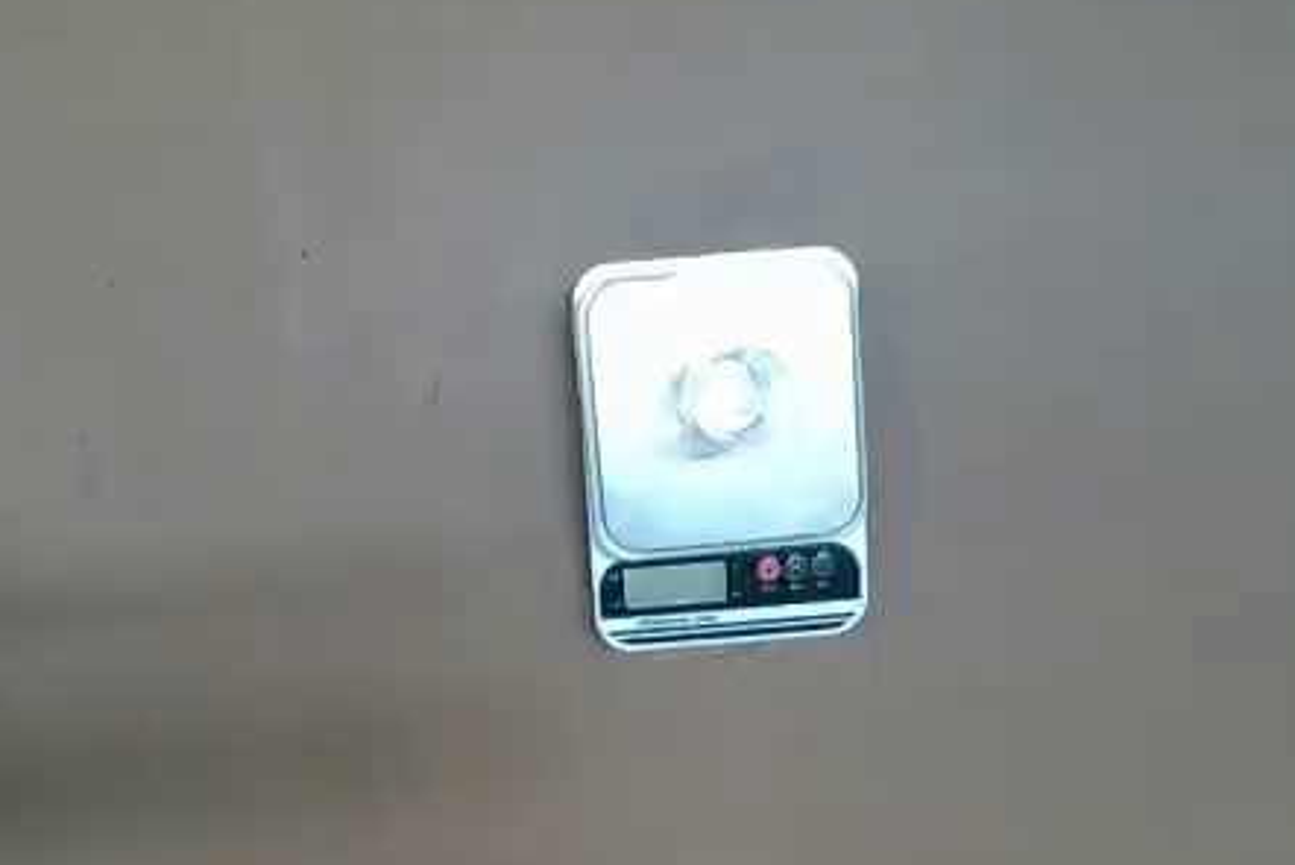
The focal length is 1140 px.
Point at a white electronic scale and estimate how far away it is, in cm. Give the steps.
Location: (725, 587)
Endpoints: (712, 257), (737, 643)
Size in the image = √((737 − 712)² + (643 − 257)²) = 387 px
Real size ≈ 20.3 cm
Distance from the camera = focal length × real size / size in the image = 1140 × 20.3 / 387 = 59.8 cm
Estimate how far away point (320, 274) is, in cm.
60.0
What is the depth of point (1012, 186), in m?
0.590
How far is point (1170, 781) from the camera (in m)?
0.641
